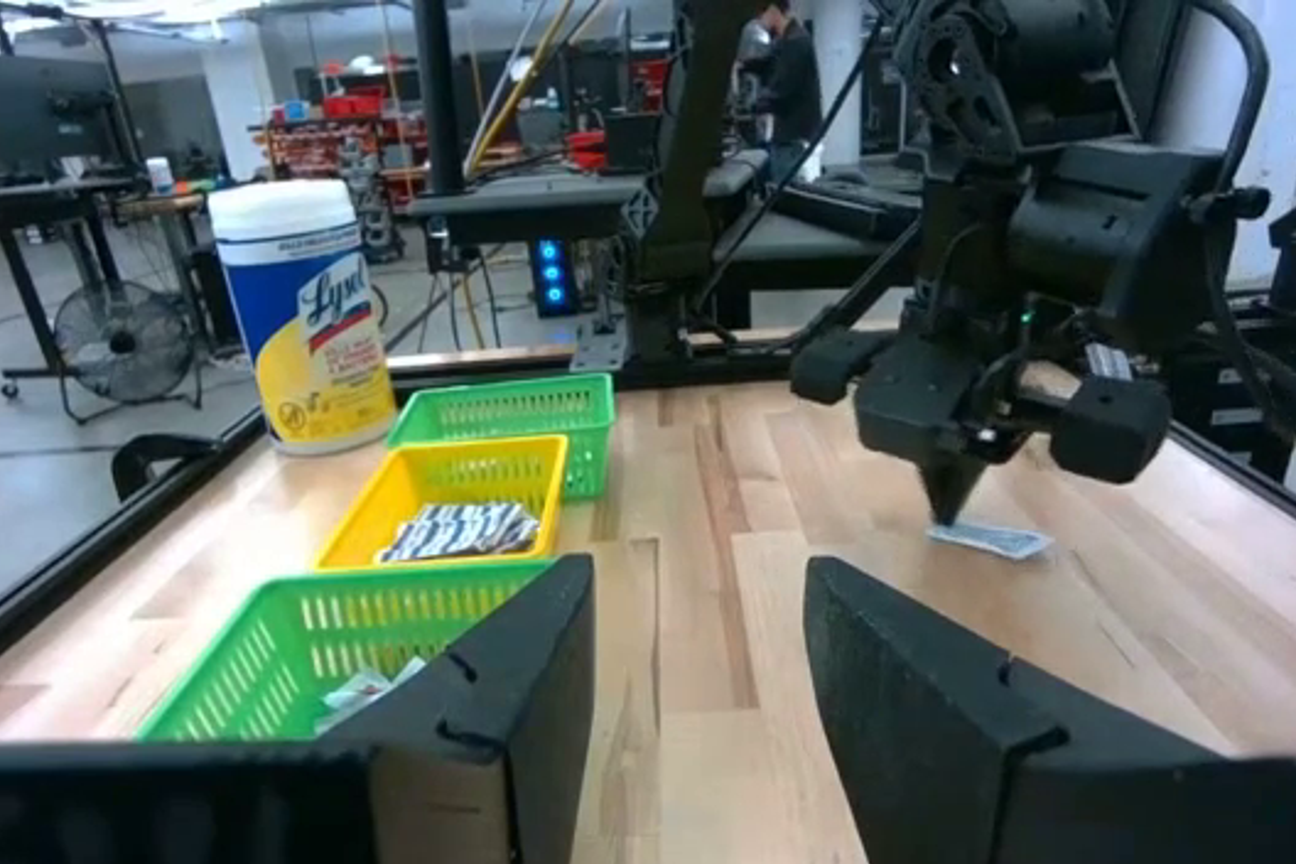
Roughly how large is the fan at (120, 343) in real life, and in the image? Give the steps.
Actual size ~ 57.7 cm
Edge pixels: (61, 351), (193, 335)
Apparent size = sqrt((193 - 61)**2 + (351 - 335)**2) = 133 px
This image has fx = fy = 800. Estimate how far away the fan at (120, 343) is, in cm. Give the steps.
Distance = focal length * actual size / apparent size = 800 * 57.7 / 133 = 347.1 cm
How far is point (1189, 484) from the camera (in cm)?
54.2
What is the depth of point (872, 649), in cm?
8.2
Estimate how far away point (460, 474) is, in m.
0.57
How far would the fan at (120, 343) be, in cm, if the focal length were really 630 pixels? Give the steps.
Distance = focal length * actual size / apparent size = 630 * 57.7 / 133 = 273.3 cm
